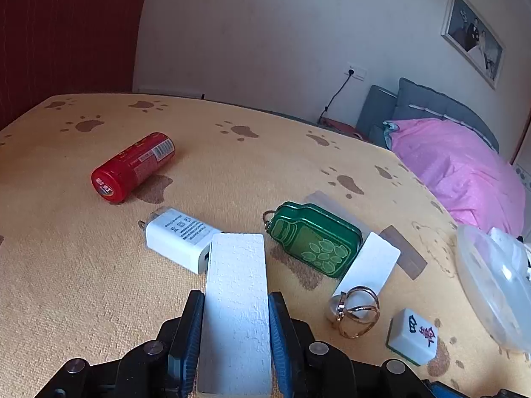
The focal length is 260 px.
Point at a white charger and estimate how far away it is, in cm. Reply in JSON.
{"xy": [177, 241], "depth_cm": 15.6}
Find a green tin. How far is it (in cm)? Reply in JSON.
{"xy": [313, 240], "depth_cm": 17.8}
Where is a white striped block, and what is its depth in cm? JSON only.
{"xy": [369, 264], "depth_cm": 17.3}
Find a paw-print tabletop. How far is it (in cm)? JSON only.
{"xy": [42, 214], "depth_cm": 16.9}
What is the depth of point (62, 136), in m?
0.26
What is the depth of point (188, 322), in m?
0.09
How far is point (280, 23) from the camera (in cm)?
119.1
